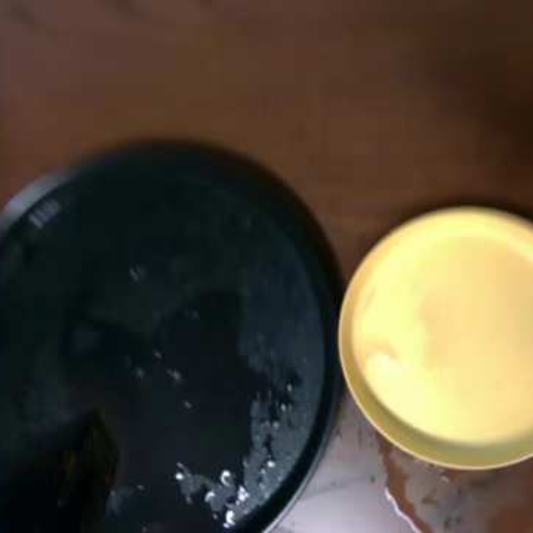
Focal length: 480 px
Should the hand be moved left or right to match up with the yellow plate at column 471, row 320? Answer in a sentence. -> I'd say right.
In the approach direction, what's the distance between the fingertips and the yellow plate at column 471, row 320? Answer in inches. Tell me briefly. -> 9.9 inches.
